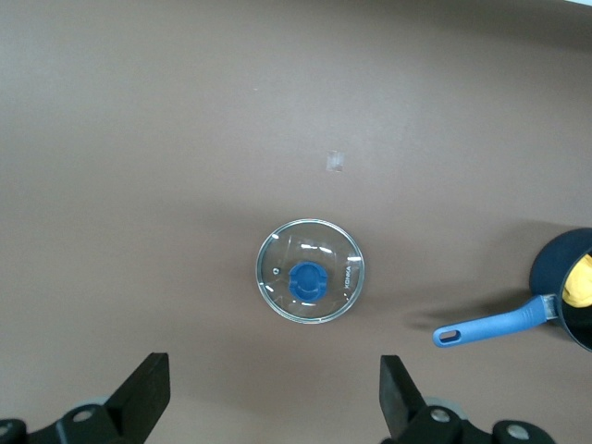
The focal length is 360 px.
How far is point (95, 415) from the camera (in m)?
0.104
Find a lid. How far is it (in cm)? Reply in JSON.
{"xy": [310, 270], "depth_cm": 51.4}
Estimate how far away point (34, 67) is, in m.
0.547
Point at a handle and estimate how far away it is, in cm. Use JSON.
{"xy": [490, 326], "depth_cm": 46.8}
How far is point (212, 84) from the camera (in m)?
0.533
